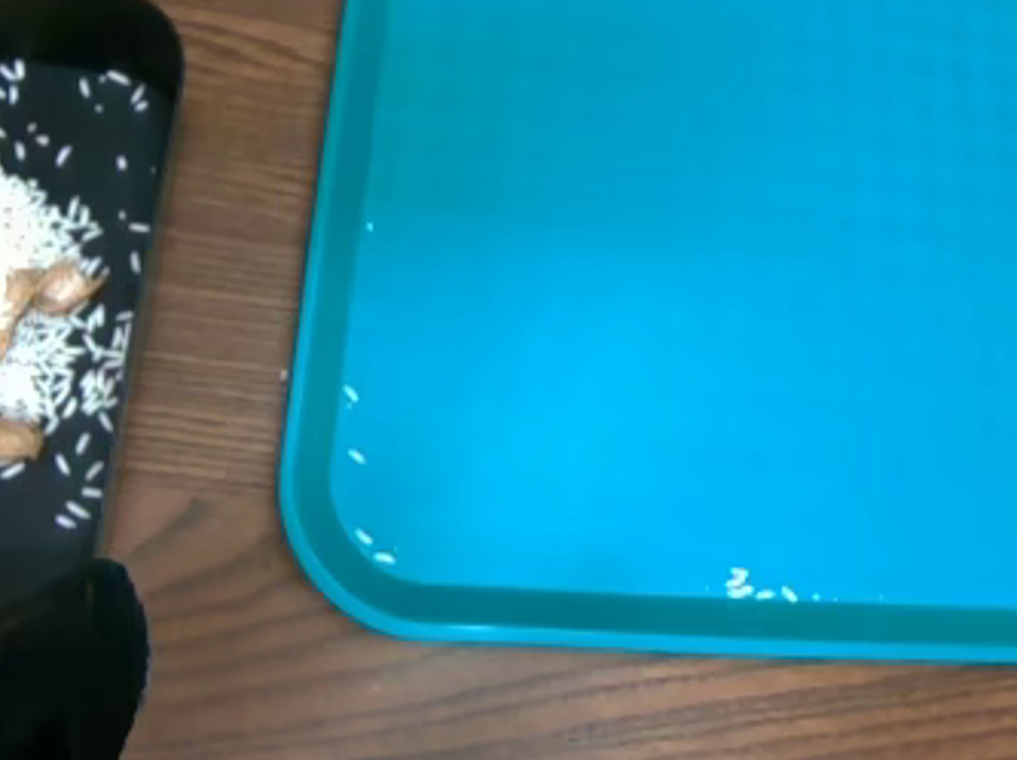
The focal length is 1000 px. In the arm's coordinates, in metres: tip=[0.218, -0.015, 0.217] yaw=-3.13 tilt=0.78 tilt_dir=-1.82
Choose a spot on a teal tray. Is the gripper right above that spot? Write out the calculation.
Teal tray: at (832, 325)
Spot straight below the gripper: (434, 576)
Error right in the picture ≈ 0.136 m
Error up in the picture ≈ 0.088 m
Picture right, in the arm's axes = (cos(yaw), sin(yaw)) = (cos(-3.13), sin(-3.13)) = (-1.000, -0.012)
Picture up, in the arm's axes = (-sin(yaw), cos(yaw)) = (0.012, -1.000)
Move = error right × picture right + error up × picture up = 0.136 × (-1.000, -0.012) + 0.088 × (0.012, -1.000) = (-0.135, -0.090) m
Goal = tip + move = (0.218, -0.015) + (-0.135, -0.090) = (0.083, -0.105) m
Length of the move = √((-0.135)² + (-0.090)²) = 0.162 m
Lined up (within 0.02 m)? 0.162 ≥ 0.02, so no
